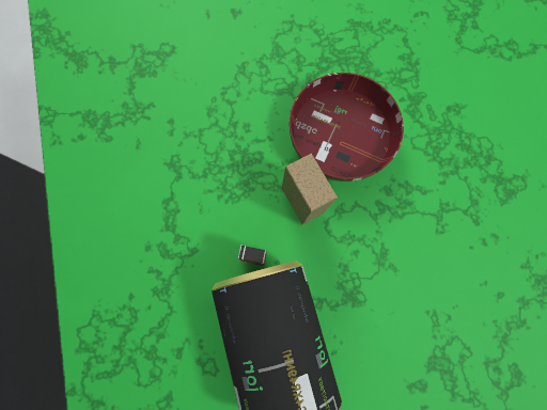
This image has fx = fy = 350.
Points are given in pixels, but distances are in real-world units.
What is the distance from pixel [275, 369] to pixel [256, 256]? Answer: 79mm
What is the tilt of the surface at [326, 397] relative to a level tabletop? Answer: 43 deg
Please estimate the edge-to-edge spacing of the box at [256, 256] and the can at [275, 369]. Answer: 4mm
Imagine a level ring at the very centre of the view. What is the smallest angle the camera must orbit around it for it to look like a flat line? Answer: 78 deg
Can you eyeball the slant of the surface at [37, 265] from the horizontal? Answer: 90 deg
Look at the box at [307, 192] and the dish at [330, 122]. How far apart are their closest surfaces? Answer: 5mm
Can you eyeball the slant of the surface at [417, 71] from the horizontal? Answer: 0 deg
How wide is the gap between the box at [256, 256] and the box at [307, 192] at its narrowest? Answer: 43mm
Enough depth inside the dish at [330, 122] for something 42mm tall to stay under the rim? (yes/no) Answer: no
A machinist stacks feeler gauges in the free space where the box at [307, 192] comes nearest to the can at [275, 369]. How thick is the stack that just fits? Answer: 36mm
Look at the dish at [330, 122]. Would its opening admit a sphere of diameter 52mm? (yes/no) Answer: yes
